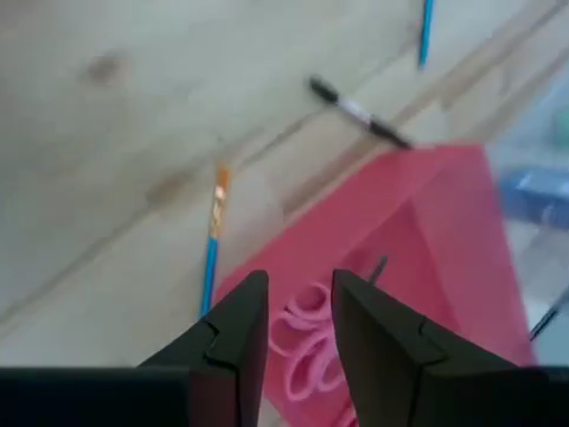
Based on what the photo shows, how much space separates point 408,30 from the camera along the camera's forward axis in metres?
0.268

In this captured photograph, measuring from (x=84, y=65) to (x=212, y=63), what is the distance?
0.064m

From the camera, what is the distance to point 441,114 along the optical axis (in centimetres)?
30.1

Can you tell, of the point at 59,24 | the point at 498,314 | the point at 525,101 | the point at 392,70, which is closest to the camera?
the point at 59,24

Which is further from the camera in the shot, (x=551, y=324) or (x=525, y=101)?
(x=551, y=324)

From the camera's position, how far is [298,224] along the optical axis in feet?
0.829

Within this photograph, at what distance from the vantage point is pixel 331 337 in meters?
0.275

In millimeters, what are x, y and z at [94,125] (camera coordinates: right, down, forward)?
(-93, -43, 183)

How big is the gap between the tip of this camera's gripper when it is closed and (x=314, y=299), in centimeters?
16.5

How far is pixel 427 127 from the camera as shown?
11.67 inches

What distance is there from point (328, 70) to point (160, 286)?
0.167 metres

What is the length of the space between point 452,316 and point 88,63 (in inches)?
13.78

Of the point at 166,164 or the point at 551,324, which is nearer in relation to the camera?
the point at 166,164

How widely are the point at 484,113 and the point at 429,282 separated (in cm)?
15.0

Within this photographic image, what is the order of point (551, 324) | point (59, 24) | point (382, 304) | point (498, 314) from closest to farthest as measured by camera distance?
point (382, 304) < point (59, 24) < point (498, 314) < point (551, 324)

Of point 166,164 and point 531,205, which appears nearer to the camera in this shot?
point 166,164

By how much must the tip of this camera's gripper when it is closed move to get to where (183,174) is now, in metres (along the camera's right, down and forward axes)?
(-0.061, -0.041, 0.100)

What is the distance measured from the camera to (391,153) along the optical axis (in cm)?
27.5

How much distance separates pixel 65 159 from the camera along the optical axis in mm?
179

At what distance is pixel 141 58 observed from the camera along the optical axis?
18.8 centimetres

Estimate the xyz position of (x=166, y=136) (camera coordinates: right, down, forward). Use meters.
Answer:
(-0.063, -0.041, 0.202)

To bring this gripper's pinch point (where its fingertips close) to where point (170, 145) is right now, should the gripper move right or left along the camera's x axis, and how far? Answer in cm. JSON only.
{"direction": "left", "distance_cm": 6.7}

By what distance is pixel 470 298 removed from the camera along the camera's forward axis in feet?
1.068

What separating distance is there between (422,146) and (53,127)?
24.6 centimetres

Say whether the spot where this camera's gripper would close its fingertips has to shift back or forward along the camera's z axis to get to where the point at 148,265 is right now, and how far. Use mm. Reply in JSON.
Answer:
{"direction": "forward", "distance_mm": 100}

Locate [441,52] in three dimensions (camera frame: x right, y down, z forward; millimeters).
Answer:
(116, -119, 288)

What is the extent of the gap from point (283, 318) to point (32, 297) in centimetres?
14.8
